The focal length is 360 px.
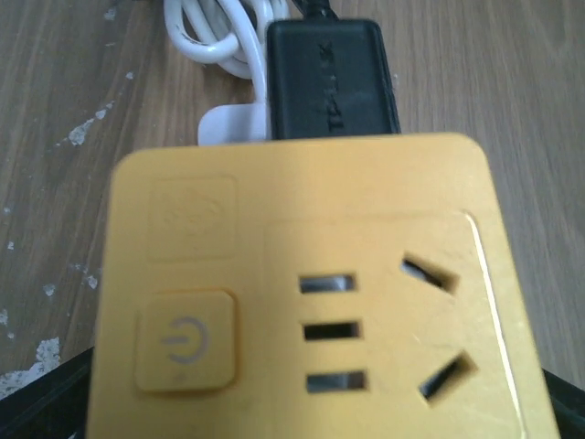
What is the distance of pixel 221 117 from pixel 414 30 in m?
0.120

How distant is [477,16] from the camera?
0.606 ft

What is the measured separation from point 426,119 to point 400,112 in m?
0.012

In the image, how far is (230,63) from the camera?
15.6 centimetres

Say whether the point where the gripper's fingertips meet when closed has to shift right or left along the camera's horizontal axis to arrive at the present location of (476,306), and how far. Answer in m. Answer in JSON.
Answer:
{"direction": "right", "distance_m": 0.024}

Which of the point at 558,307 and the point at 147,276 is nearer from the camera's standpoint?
the point at 147,276

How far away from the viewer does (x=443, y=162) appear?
0.055 meters

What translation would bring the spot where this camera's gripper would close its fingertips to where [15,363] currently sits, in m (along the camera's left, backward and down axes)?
(0.100, -0.032, 0.016)

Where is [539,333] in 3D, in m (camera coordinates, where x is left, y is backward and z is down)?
(-0.097, -0.139, 0.043)

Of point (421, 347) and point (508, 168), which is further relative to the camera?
point (508, 168)

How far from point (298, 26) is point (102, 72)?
5.02 inches

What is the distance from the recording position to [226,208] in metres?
0.052

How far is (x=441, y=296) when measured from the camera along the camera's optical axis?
0.160 ft

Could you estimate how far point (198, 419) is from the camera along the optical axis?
44 mm

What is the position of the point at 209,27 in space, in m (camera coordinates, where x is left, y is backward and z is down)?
(0.034, -0.149, -0.082)

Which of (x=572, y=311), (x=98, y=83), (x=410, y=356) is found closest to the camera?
(x=410, y=356)

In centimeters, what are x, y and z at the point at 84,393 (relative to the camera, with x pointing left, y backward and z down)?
(3.9, -6.7, 3.2)

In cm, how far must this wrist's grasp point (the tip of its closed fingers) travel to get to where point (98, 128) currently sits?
13.0

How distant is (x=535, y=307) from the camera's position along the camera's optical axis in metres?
0.141

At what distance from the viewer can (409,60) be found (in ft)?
0.572

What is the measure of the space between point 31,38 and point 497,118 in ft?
0.734

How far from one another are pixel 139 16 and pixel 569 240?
8.81 inches

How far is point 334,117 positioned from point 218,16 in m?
0.110

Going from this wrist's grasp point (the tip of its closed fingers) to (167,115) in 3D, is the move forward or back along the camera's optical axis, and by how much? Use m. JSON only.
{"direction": "forward", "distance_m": 0.064}

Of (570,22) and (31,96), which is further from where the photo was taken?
(570,22)

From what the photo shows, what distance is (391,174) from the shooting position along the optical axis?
0.054 m

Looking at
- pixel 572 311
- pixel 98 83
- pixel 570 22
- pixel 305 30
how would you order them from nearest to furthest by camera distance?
pixel 305 30 < pixel 572 311 < pixel 98 83 < pixel 570 22
